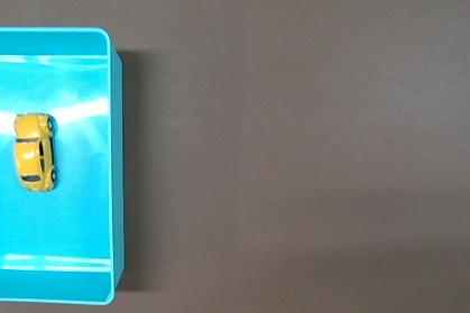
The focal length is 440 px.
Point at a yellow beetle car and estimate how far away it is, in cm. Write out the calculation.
Position in the image: (33, 126)
Edge pixels: (32, 113), (37, 191)
Apparent size = sqrt((37 - 32)^2 + (191 - 113)^2) = 78 px
Actual size: about 10.3 cm
Depth = focal length * actual size / apparent size = 440 * 10.3 / 78 = 58.1 cm
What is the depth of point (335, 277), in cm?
62.3
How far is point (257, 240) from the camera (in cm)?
61.6
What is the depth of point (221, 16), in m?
0.565
